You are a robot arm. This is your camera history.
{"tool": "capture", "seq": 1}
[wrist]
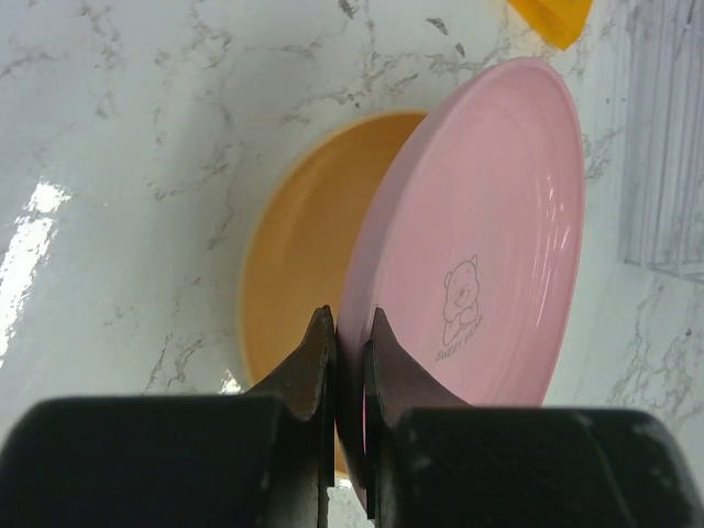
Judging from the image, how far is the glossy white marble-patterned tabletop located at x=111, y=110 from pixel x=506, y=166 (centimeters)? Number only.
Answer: 17.4
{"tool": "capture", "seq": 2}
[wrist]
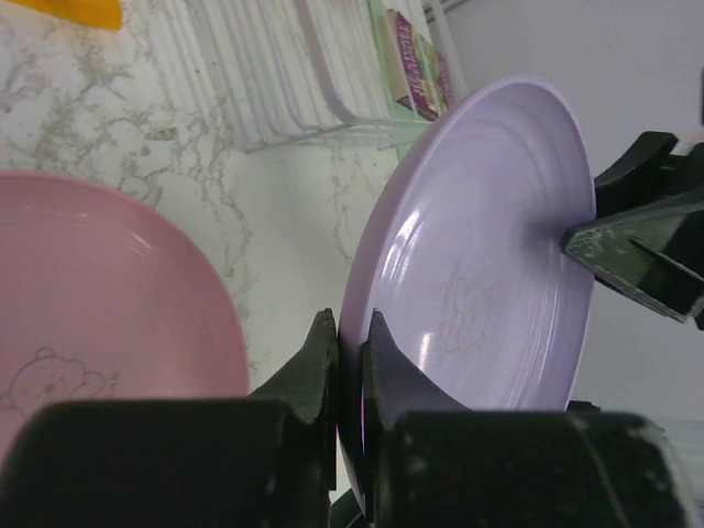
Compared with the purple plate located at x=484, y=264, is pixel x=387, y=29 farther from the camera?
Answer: Yes
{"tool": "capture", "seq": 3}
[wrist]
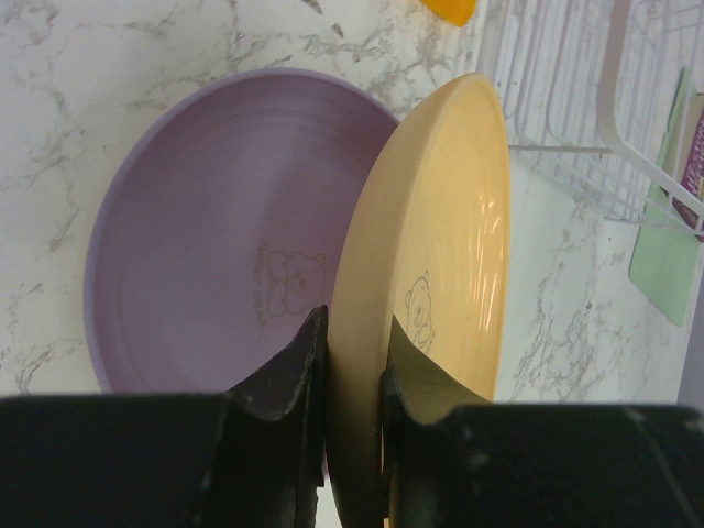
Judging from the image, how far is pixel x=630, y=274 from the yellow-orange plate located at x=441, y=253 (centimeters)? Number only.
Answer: 43.7
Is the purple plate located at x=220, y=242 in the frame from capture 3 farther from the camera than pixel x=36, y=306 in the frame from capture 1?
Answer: Yes
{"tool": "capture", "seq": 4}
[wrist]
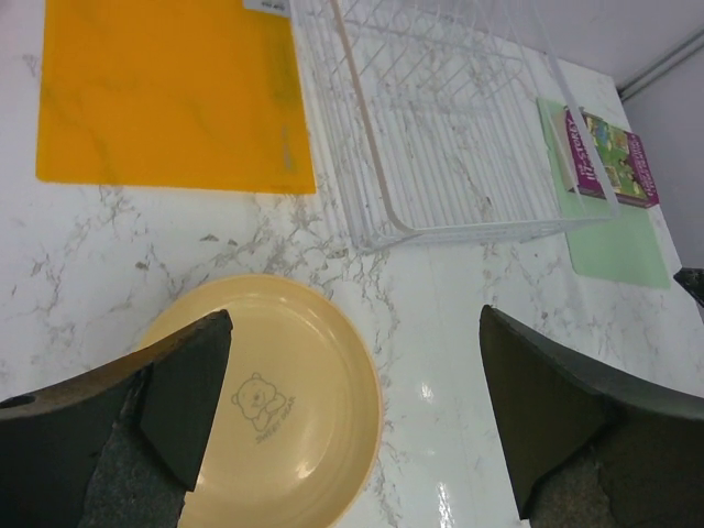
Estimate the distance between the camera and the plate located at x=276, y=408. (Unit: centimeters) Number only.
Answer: 36.1
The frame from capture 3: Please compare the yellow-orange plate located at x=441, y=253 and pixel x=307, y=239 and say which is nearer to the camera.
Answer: yellow-orange plate located at x=441, y=253
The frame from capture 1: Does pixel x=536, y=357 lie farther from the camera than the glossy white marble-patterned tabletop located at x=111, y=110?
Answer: Yes
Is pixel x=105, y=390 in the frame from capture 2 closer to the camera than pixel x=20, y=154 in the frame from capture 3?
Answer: No
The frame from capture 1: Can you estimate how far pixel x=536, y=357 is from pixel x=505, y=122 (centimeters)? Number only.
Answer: 14.3
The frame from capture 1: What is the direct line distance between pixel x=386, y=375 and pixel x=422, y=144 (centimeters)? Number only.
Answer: 6.7
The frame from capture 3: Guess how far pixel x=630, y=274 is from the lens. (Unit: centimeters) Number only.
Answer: 52.5
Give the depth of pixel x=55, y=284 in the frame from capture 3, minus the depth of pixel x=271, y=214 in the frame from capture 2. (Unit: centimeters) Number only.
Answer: -18.1
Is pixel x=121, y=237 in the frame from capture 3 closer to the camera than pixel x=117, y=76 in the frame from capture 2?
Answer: Yes
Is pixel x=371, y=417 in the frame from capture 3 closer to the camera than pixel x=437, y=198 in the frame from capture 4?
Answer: Yes
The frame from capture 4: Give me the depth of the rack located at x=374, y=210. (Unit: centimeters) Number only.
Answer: 48.3
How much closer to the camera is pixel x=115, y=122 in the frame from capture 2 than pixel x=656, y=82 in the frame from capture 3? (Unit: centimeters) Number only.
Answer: 25.6
